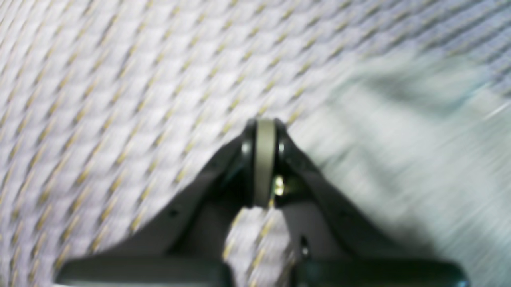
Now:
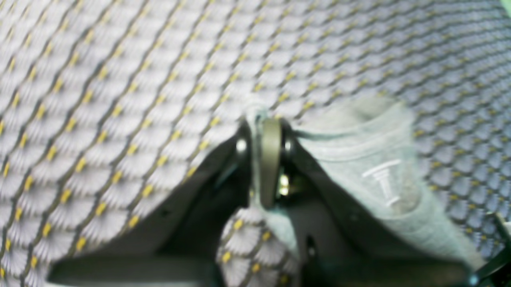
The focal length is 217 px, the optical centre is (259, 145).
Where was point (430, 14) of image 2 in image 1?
out of view
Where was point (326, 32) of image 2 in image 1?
out of view
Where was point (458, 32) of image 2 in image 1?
out of view
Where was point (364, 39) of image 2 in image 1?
out of view
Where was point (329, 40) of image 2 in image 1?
out of view
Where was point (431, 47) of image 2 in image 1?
out of view
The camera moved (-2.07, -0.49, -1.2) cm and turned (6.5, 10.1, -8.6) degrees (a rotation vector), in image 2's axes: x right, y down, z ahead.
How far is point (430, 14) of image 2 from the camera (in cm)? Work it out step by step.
Same point in image 1: out of view, so can't triangulate
Depth by eye ≈ 28.9 cm
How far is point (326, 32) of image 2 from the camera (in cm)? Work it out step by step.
Same point in image 1: out of view, so can't triangulate
Depth by eye ≈ 24.6 cm
